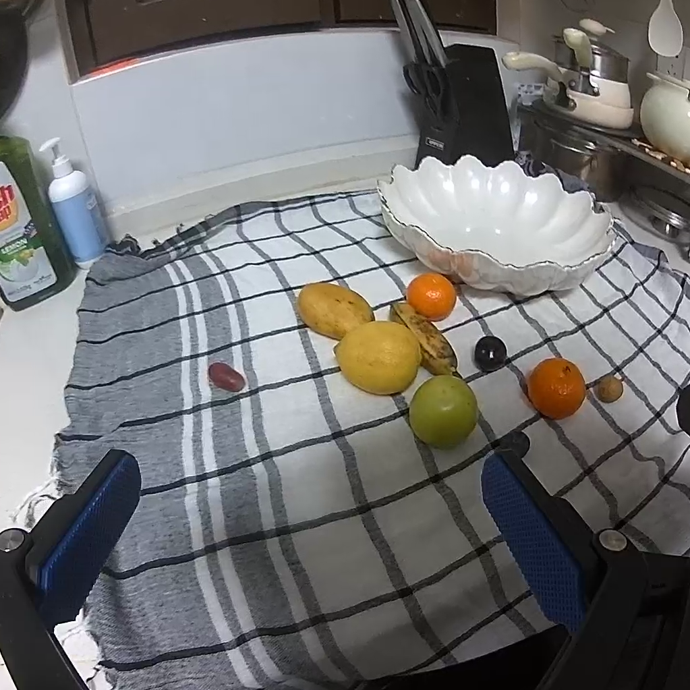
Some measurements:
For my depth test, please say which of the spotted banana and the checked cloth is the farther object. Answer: The spotted banana.
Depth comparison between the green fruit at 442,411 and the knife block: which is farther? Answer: The knife block.
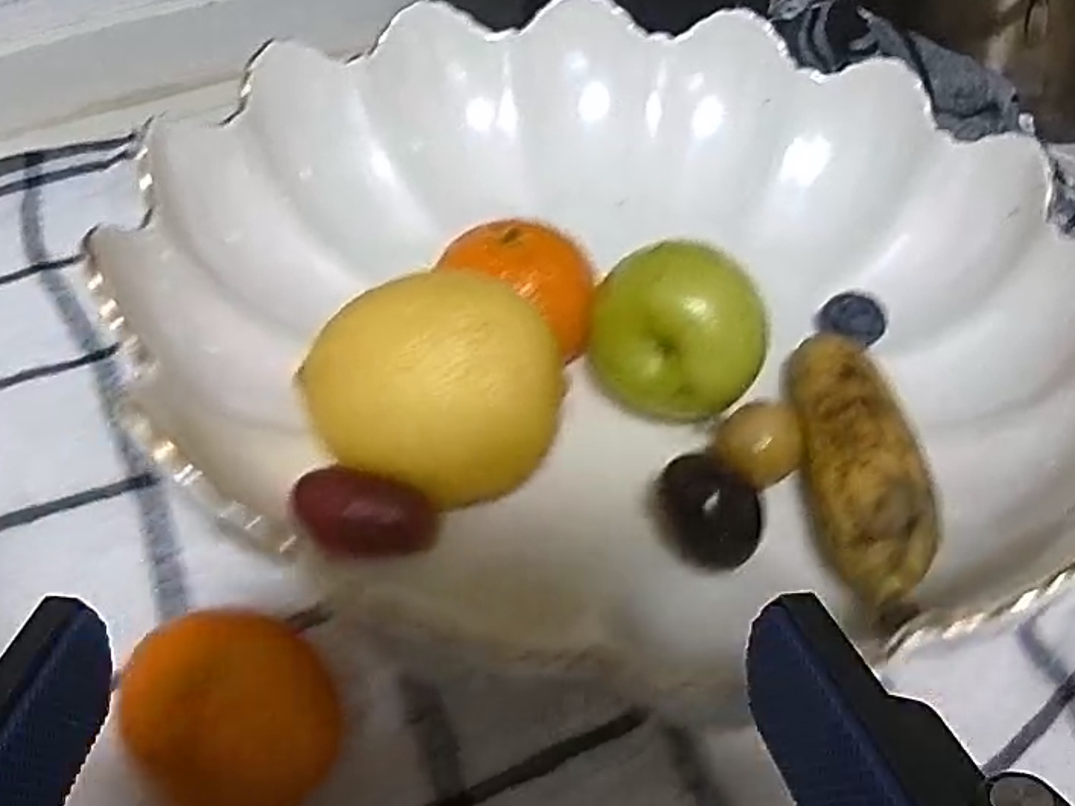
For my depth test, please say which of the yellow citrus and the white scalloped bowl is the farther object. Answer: The white scalloped bowl.
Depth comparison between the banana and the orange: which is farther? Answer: The banana.
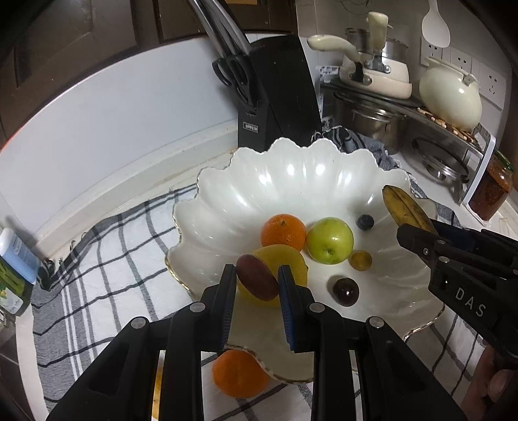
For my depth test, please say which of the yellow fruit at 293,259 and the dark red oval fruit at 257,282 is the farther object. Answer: The yellow fruit.
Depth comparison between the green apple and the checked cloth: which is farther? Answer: The checked cloth.
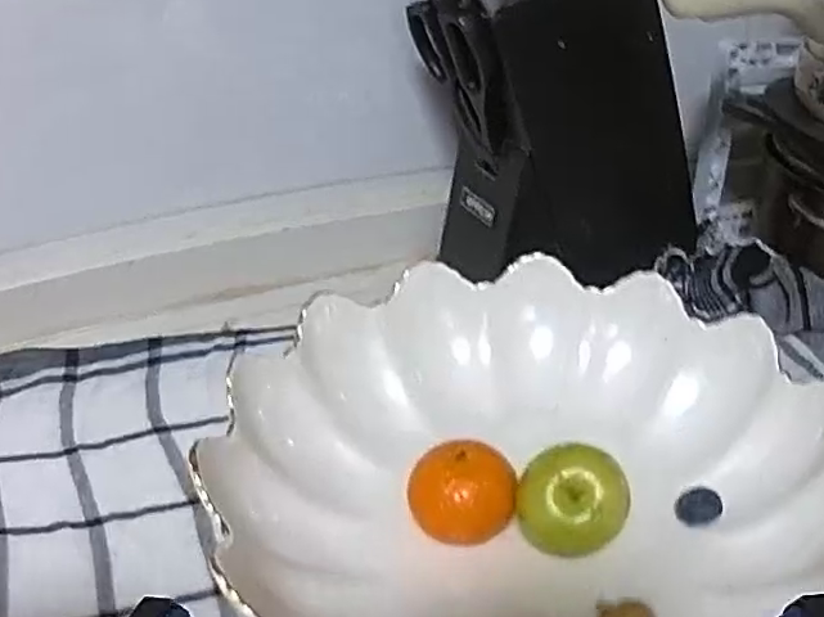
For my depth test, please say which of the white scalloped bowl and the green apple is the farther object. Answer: The white scalloped bowl.
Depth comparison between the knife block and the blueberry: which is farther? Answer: The knife block.
